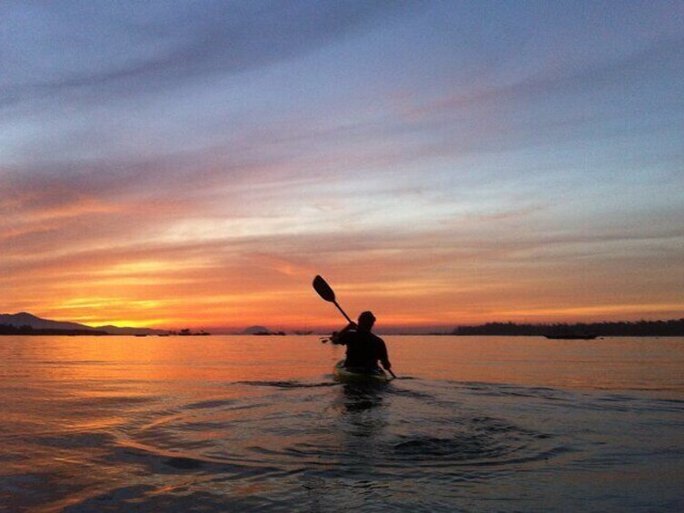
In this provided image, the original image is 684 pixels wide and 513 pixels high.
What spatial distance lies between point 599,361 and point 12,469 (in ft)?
138

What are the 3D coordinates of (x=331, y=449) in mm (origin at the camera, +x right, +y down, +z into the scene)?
(-180, 3184, 8764)

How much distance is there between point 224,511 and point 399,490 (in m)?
2.14

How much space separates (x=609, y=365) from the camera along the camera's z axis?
36.3m

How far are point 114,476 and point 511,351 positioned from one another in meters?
63.6

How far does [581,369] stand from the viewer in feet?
107

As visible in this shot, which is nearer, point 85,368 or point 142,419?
point 142,419

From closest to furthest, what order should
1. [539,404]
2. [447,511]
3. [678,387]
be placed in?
[447,511], [539,404], [678,387]

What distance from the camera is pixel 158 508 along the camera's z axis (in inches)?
233

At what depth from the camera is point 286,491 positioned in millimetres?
6541

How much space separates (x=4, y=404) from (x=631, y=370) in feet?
99.9

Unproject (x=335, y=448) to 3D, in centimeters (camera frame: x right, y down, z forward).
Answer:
(-11, 319, 883)

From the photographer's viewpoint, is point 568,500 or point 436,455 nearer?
point 568,500

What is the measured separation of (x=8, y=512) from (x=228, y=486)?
7.87 ft

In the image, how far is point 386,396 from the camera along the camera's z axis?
15.6 meters

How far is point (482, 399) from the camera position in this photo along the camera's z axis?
52.2 feet

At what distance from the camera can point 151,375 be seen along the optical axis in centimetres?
2669

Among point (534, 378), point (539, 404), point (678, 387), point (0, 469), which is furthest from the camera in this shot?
point (534, 378)

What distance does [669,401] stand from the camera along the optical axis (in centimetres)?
1613

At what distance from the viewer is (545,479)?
23.8ft

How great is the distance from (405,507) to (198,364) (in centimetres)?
3191

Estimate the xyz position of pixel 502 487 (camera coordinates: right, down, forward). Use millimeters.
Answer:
(2069, 2974, 6867)

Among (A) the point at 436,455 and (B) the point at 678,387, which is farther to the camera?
(B) the point at 678,387
